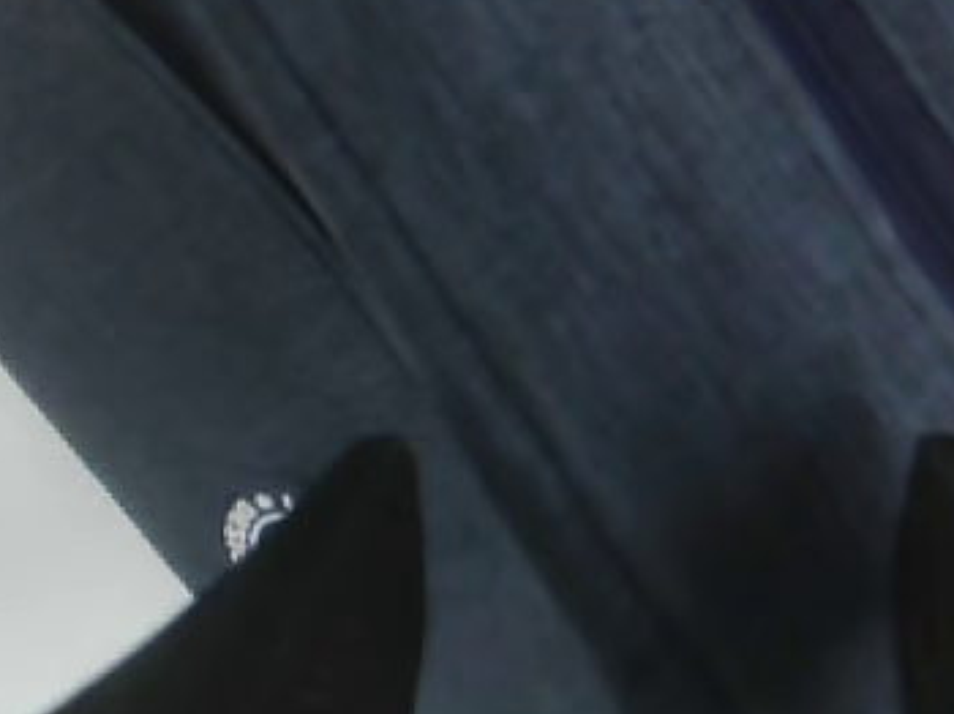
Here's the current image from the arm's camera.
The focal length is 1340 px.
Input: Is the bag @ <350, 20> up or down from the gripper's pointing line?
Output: up
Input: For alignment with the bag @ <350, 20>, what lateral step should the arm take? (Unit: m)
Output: 0.027 m to the left
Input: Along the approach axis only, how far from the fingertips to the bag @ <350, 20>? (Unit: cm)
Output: 1.1 cm
